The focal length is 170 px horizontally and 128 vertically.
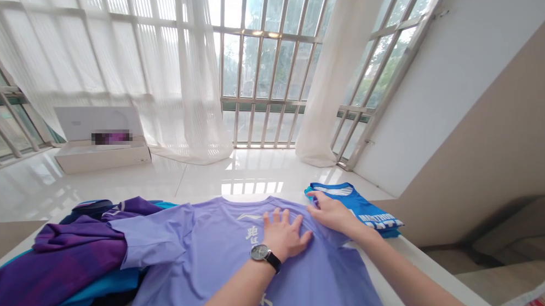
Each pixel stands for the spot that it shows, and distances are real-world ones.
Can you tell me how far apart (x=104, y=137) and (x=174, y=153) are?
38.7 cm

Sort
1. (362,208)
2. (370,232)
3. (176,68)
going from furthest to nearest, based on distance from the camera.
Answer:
(176,68) > (362,208) > (370,232)

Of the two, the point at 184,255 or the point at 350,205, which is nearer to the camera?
the point at 184,255

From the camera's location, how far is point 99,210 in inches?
14.63

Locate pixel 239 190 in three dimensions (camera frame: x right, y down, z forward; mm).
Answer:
(-303, 448, 1476)

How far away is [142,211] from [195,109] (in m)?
0.76

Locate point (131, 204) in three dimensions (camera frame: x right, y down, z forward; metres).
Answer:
(-0.362, 0.175, 0.381)

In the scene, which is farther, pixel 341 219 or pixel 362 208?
pixel 362 208

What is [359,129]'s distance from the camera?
105.0cm

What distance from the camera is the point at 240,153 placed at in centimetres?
124.3

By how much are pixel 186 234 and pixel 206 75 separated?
3.058 feet

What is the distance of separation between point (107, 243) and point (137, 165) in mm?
825

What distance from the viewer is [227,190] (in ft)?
4.79

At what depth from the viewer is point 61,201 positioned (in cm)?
105.3

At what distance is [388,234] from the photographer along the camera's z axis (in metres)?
0.50

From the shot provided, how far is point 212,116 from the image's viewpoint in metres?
0.95

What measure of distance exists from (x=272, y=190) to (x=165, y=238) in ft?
4.26

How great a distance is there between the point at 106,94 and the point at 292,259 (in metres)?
1.23

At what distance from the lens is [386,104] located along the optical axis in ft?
2.77

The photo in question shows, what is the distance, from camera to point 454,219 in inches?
39.67

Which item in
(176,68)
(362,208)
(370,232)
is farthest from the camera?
(176,68)

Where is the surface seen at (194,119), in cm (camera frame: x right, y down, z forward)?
(-46.1, -25.8, 93.1)
